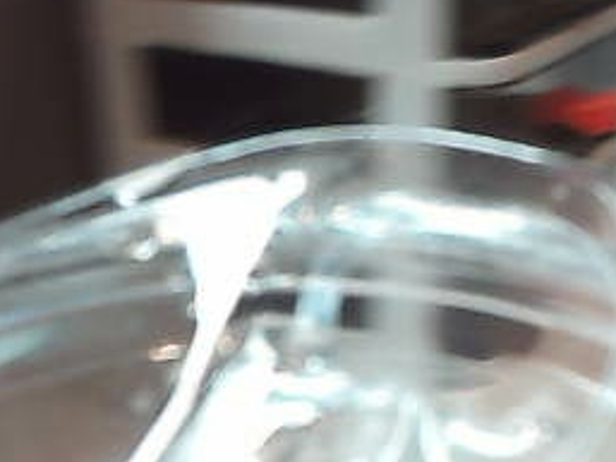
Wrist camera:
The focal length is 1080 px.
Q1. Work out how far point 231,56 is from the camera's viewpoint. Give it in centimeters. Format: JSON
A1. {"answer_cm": 36.0}

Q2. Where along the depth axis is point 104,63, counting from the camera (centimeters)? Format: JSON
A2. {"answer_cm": 38.9}

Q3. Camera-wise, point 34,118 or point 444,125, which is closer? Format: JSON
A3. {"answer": "point 444,125"}

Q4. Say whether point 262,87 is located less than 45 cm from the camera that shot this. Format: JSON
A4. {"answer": true}

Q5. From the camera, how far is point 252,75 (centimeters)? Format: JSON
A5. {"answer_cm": 35.8}

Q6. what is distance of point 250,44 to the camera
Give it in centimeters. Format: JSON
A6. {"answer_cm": 35.1}

